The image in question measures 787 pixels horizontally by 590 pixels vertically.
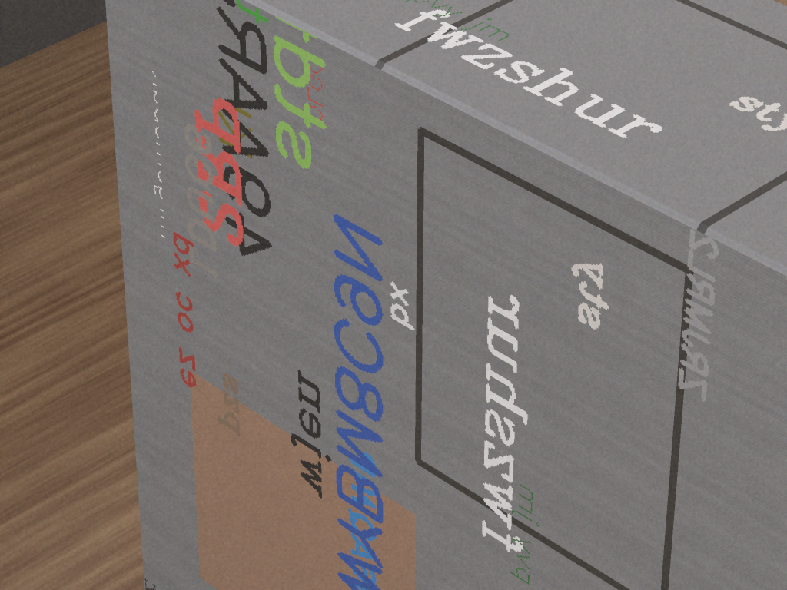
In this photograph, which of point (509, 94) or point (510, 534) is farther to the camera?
point (510, 534)

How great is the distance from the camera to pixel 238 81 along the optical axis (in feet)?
1.32

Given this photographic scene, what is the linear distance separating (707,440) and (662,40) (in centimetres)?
6.1

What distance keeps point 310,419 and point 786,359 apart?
10.7 centimetres

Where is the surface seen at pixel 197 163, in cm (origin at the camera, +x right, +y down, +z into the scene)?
(-3.1, -2.1, 42.0)

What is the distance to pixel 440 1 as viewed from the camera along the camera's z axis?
392mm

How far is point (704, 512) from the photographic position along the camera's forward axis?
365mm

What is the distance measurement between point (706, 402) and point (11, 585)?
1.368 ft

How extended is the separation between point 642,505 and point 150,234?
0.349 feet

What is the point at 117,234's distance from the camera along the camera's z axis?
0.89m

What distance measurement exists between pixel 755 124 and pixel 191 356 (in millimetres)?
121

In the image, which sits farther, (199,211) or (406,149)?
(199,211)

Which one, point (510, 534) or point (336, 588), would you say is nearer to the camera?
point (510, 534)

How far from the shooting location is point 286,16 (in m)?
0.39

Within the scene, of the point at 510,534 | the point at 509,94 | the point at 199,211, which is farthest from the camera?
the point at 199,211

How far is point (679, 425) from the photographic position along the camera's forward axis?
14.23 inches

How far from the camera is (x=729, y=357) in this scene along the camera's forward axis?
0.35 metres

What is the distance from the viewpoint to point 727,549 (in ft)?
1.20

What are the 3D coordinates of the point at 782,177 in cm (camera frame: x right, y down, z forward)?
(5.1, -1.6, 35.3)

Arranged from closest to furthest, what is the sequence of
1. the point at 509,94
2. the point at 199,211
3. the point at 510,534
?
the point at 509,94 → the point at 510,534 → the point at 199,211

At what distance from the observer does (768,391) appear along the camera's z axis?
0.35 m

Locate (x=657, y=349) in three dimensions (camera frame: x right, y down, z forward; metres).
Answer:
(0.035, 0.007, 0.359)
